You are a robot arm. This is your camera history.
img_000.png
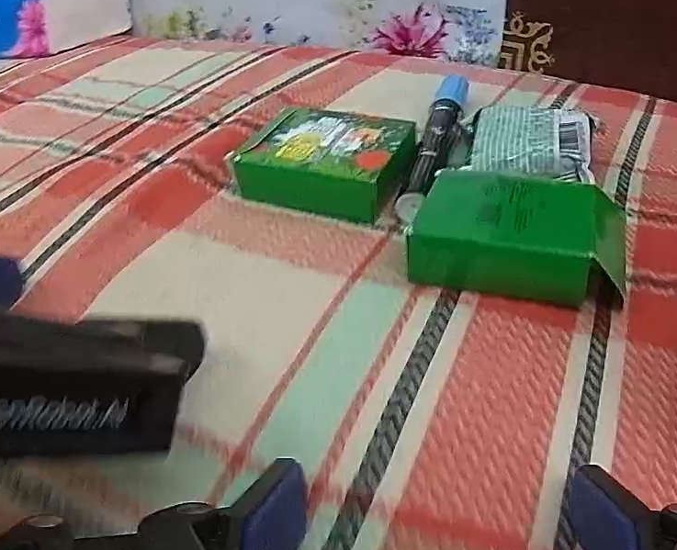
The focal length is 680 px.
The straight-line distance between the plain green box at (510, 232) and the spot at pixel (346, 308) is 6 centimetres.
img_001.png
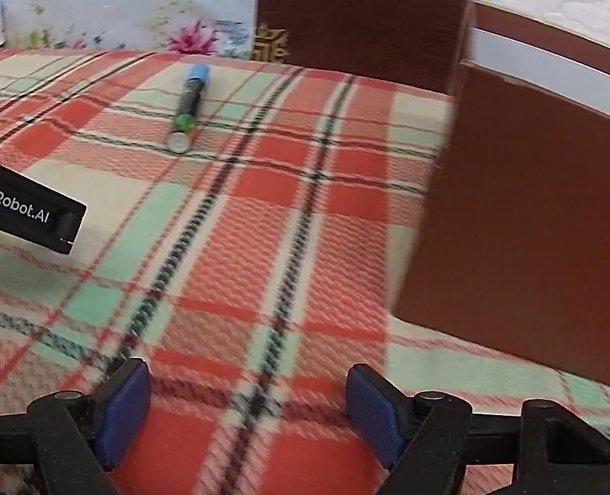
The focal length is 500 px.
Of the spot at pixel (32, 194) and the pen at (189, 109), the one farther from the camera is the pen at (189, 109).
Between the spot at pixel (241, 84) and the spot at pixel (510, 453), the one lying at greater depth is the spot at pixel (241, 84).
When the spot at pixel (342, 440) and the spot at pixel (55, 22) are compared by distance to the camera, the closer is the spot at pixel (342, 440).
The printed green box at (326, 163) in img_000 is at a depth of 26 centimetres.
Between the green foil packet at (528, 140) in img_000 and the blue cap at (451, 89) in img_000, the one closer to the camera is the green foil packet.
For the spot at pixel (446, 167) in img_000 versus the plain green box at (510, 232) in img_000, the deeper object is the spot at pixel (446, 167) in img_000.
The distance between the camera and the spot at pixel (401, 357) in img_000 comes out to 19 centimetres.
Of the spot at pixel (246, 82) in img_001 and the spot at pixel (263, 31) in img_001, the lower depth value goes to the spot at pixel (246, 82) in img_001.
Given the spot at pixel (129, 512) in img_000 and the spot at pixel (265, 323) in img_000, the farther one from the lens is the spot at pixel (265, 323) in img_000.
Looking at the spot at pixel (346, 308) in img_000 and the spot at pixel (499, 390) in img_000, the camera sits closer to the spot at pixel (499, 390) in img_000.
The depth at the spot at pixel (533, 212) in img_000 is 22 centimetres.
